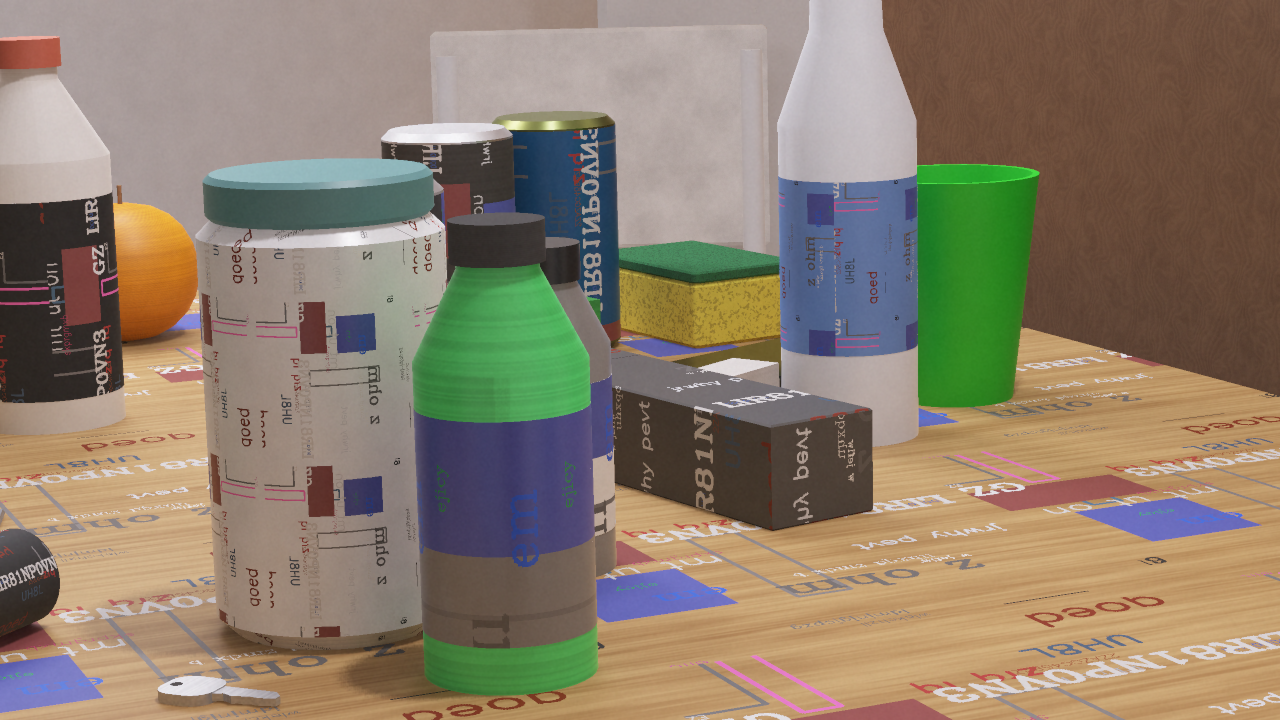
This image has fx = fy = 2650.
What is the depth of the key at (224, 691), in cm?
82.1
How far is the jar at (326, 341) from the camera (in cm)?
87.1
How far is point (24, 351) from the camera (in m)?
1.203
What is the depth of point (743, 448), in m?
1.009
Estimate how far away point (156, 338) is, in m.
1.459
